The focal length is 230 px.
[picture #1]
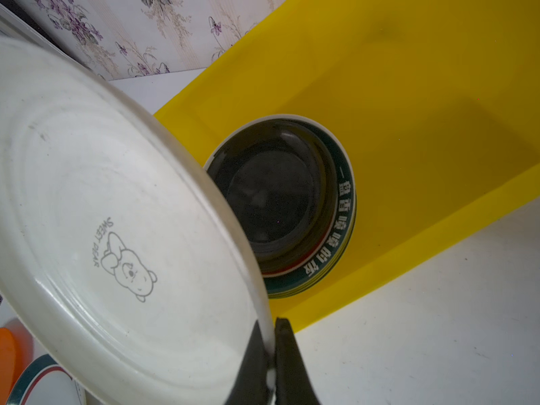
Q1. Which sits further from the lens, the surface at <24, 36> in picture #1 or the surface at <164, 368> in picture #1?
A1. surface at <24, 36> in picture #1

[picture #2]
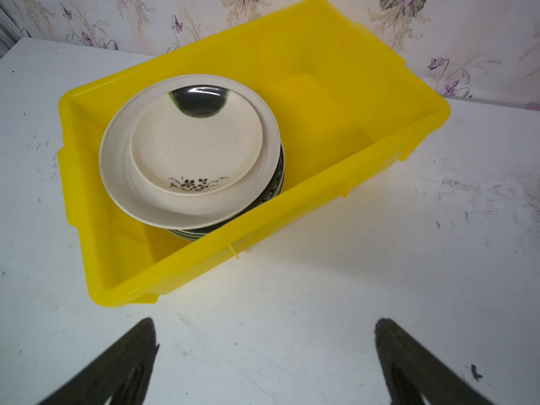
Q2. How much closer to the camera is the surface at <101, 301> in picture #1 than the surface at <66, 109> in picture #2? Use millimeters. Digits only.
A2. 92

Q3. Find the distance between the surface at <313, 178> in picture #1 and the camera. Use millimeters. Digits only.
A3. 221

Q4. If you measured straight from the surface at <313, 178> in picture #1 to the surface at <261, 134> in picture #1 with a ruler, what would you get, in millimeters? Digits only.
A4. 79

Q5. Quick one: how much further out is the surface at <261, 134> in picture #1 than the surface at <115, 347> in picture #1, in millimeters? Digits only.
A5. 97

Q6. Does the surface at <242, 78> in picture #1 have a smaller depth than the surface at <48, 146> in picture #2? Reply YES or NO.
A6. YES.

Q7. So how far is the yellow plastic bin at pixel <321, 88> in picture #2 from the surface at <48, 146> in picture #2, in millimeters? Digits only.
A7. 448

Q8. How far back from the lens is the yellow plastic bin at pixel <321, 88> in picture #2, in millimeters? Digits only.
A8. 376

